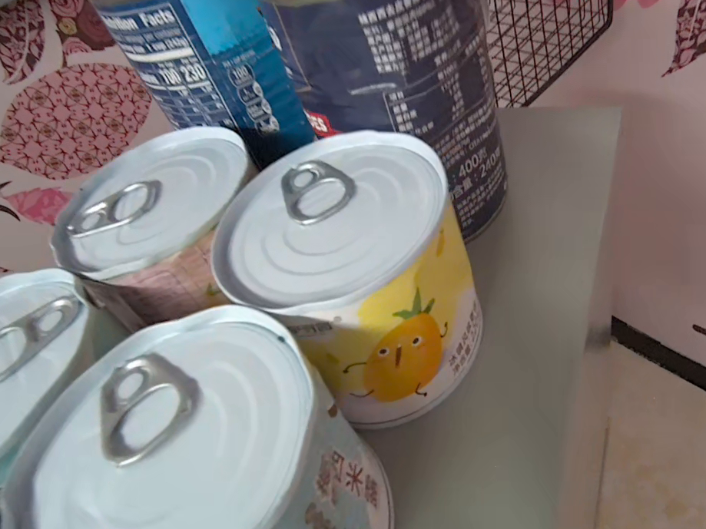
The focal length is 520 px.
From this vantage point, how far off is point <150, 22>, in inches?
7.9
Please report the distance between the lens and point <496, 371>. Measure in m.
0.173
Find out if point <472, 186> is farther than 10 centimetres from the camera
yes
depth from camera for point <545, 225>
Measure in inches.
8.3
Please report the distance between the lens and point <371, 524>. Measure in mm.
141
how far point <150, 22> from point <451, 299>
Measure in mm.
141
